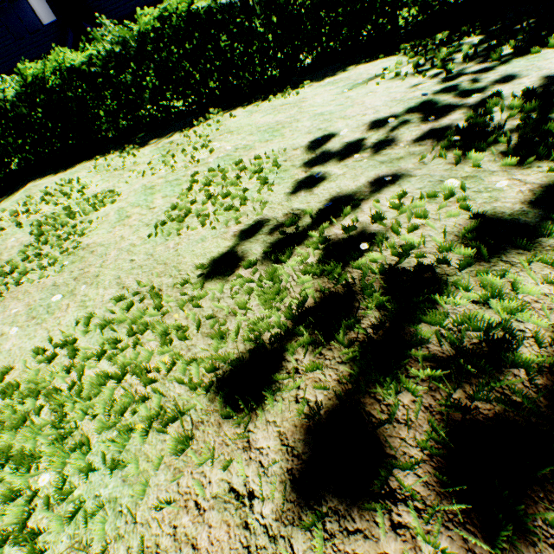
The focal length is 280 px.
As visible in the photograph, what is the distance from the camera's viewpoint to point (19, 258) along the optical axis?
4.14m

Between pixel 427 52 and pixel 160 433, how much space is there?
22.9ft

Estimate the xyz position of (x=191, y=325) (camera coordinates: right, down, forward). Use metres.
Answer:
(-0.63, 0.36, 2.05)

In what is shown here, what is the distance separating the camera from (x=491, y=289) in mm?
1359

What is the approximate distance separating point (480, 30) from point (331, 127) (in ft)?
12.3

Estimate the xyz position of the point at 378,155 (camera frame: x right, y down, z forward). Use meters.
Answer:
(1.05, -1.25, 2.85)

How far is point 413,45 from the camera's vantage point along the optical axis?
567 cm

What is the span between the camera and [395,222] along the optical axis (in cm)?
197

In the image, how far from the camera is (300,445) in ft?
4.04

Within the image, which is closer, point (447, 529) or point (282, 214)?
point (447, 529)

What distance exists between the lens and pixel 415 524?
2.98 feet

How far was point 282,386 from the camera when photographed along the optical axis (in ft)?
4.75

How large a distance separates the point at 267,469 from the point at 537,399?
3.66ft

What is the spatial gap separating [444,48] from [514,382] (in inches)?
247

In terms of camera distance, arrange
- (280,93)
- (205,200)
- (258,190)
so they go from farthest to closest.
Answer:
1. (280,93)
2. (205,200)
3. (258,190)

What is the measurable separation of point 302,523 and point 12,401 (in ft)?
7.31

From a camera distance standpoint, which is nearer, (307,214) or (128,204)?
(307,214)

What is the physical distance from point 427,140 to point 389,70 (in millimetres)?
3140

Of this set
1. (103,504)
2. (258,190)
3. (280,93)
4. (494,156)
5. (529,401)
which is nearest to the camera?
(529,401)

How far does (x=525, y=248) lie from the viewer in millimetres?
1485

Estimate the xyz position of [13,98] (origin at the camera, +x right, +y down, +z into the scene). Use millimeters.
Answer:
(-7709, -5228, 8102)

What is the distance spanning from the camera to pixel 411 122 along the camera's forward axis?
311cm

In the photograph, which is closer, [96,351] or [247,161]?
[96,351]
